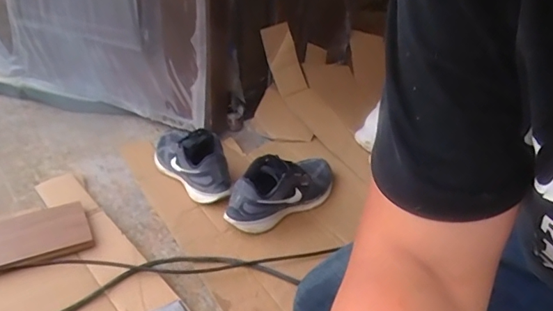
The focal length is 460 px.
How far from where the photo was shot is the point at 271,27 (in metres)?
1.28

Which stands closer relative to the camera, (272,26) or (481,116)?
(481,116)

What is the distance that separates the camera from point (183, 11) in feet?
4.22

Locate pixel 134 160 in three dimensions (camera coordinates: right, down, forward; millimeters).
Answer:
(-350, 11, 1142)

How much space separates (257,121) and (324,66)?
321mm

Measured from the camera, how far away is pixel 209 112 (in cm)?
123.5

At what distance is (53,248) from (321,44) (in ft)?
3.07

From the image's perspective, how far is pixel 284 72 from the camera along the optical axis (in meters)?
1.30

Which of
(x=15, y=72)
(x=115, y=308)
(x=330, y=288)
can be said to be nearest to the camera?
(x=330, y=288)

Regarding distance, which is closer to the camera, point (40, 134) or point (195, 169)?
point (195, 169)

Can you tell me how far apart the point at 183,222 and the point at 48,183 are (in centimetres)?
35.4

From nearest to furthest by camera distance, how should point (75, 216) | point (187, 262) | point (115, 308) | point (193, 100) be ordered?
1. point (115, 308)
2. point (187, 262)
3. point (75, 216)
4. point (193, 100)

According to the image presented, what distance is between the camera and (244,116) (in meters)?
1.39

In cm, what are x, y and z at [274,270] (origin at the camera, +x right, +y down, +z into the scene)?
(-0.3, 21.0, 84.9)

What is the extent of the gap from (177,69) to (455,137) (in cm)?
110.3

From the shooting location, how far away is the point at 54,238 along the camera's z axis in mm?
869

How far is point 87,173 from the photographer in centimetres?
111.9

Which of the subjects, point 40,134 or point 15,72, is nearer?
point 40,134

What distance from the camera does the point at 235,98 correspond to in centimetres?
137.0

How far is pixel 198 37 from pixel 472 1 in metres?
0.97

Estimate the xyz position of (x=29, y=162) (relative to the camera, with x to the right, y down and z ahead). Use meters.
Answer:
(-0.628, 0.017, 1.183)

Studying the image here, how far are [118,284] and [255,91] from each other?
716 millimetres

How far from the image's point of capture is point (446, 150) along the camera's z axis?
0.26m
